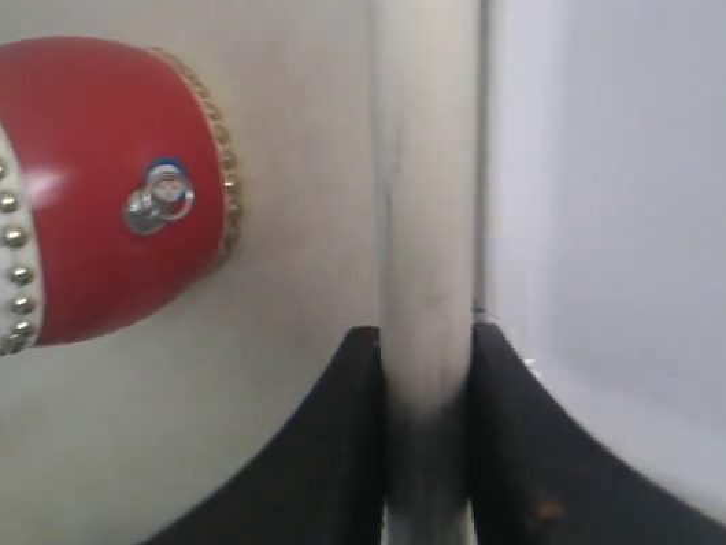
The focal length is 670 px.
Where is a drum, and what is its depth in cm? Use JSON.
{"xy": [108, 206], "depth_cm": 26.1}
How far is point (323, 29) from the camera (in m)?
0.26
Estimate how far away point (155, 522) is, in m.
0.51
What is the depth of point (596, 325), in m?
0.21
